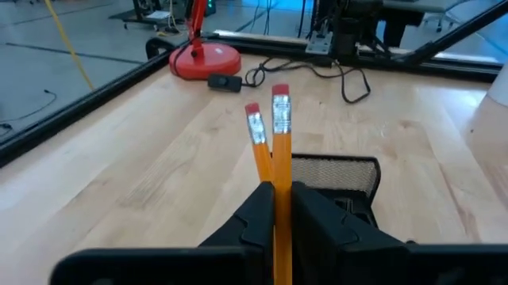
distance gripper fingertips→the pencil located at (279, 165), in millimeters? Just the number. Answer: 15
